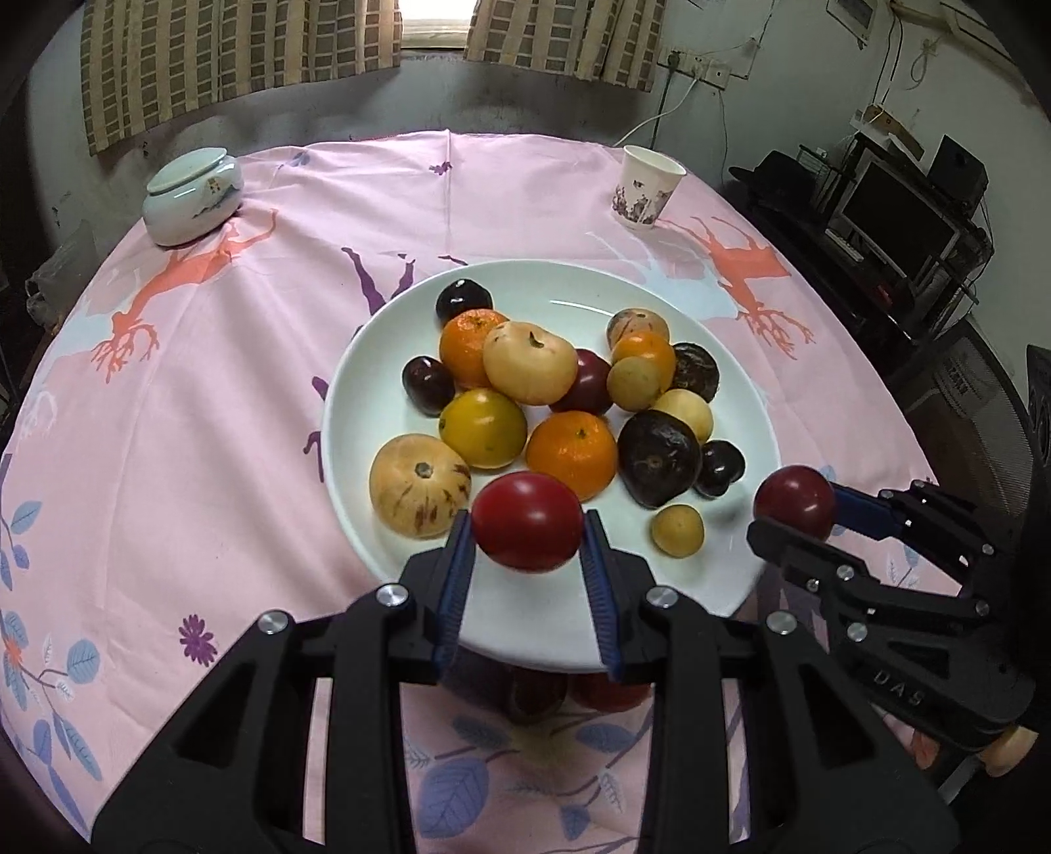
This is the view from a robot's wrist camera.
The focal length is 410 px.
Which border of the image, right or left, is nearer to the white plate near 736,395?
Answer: right
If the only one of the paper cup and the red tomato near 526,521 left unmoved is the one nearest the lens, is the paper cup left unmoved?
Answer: no
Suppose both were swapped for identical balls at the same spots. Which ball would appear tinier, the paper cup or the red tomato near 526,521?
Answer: the paper cup
